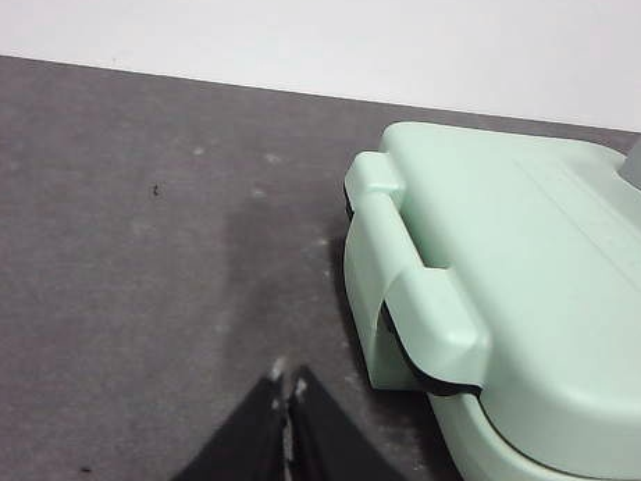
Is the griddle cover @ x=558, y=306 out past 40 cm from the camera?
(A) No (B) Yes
A

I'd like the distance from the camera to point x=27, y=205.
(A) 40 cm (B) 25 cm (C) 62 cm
A

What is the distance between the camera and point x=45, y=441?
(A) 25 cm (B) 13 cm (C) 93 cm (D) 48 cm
A

